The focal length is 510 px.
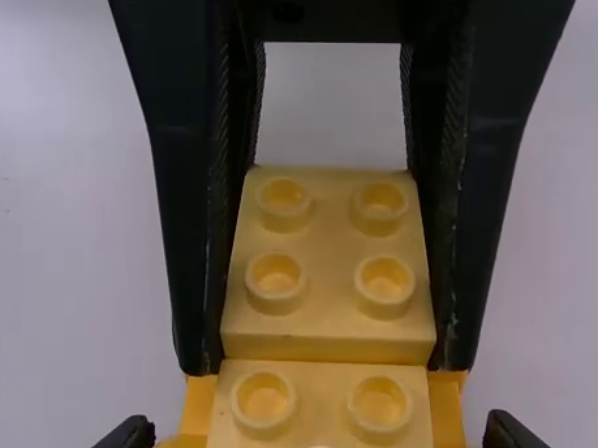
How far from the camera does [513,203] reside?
0.154 meters

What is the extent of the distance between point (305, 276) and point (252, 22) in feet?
0.189

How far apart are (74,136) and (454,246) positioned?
0.476 feet

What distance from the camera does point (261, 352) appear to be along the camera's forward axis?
76 mm

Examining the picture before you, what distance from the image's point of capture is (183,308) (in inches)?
2.87

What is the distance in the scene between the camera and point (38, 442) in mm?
107

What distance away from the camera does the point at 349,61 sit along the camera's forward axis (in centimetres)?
20.4

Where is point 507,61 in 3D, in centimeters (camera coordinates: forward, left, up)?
(6.6, -2.7, 2.1)

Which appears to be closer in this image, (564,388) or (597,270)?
(564,388)

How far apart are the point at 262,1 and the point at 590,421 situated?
0.117 meters

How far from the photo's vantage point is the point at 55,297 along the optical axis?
13.2 centimetres

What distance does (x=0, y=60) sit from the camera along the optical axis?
20.5 cm

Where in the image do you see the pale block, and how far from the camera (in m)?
(328, 259), 0.082 m

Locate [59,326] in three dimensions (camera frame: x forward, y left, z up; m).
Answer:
(0.126, 0.059, -0.025)

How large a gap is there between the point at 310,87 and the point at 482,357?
117 mm

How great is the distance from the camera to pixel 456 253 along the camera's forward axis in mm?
71

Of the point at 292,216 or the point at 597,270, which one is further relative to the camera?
the point at 597,270

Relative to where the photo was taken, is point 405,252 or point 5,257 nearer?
point 405,252
